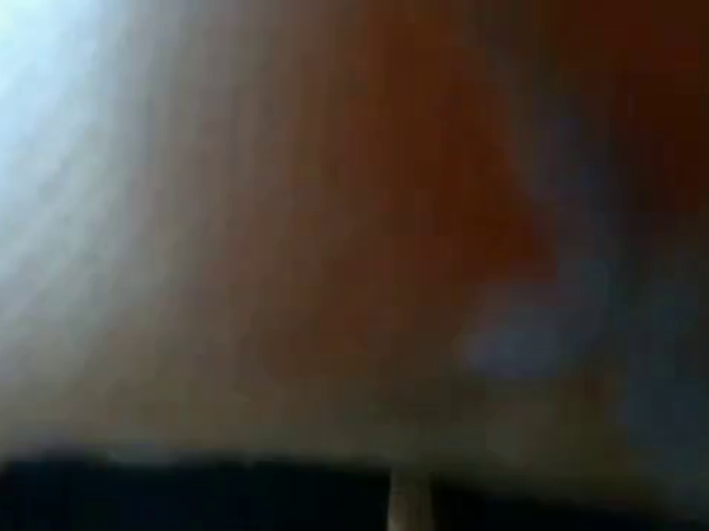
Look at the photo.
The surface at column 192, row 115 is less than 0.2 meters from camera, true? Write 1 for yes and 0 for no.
1
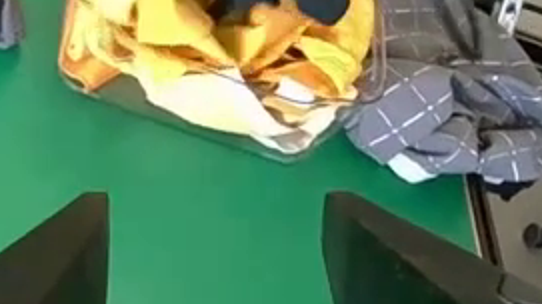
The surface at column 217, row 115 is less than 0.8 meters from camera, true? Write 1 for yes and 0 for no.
1
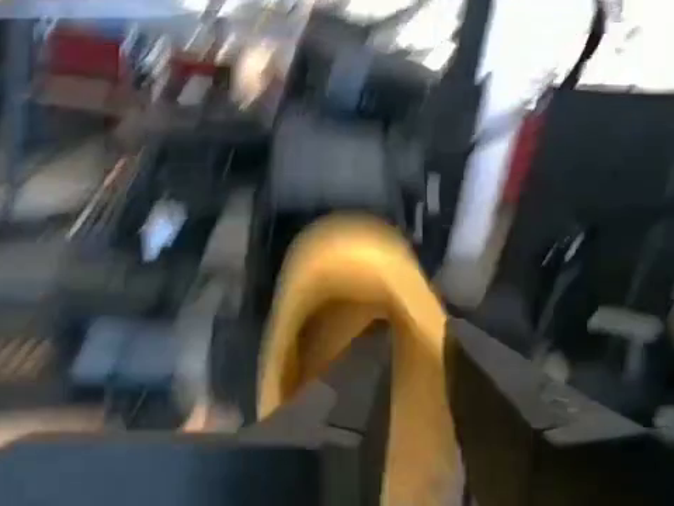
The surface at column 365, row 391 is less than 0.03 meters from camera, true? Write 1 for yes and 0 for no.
0
